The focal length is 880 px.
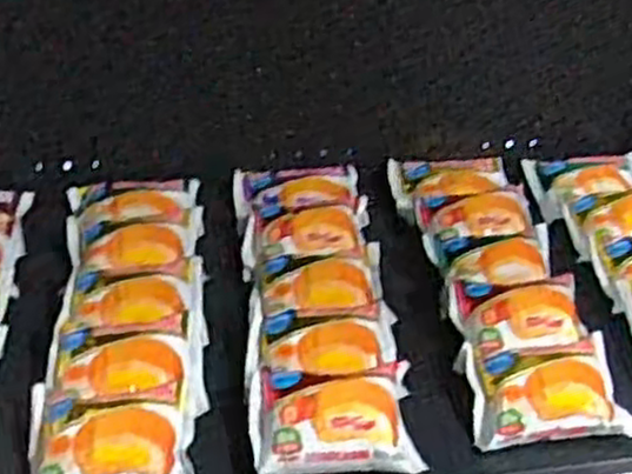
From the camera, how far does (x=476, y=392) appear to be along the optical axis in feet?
1.951

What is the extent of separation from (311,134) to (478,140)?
16.0 cm

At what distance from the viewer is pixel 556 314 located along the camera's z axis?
2.066 ft

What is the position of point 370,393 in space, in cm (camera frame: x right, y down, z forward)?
(3.5, 10.0, 56.2)

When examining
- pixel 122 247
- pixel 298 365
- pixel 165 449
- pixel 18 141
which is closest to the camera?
pixel 165 449

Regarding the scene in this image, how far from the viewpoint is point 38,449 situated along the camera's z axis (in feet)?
1.795

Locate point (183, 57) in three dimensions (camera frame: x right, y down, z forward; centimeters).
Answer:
(-11.8, -15.9, 77.9)

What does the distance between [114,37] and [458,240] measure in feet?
1.126

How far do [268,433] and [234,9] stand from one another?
394 millimetres

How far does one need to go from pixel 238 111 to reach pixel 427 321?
0.841 feet

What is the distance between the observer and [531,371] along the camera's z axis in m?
0.575

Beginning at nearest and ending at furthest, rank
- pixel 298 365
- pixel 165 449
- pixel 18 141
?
1. pixel 165 449
2. pixel 298 365
3. pixel 18 141

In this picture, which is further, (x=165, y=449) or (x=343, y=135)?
(x=343, y=135)

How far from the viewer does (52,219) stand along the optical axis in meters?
0.770

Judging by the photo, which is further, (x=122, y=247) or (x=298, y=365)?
(x=122, y=247)

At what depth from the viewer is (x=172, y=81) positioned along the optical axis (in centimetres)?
78.2

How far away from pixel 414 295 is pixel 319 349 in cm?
15.9

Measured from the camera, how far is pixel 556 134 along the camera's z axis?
2.706 ft

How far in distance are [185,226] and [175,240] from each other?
0.023 meters

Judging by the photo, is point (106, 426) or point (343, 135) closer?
point (106, 426)

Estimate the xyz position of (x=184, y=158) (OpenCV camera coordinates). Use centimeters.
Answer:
(-11.9, -7.1, 79.6)

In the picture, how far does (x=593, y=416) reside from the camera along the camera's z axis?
0.569 m

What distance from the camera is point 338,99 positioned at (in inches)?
31.19
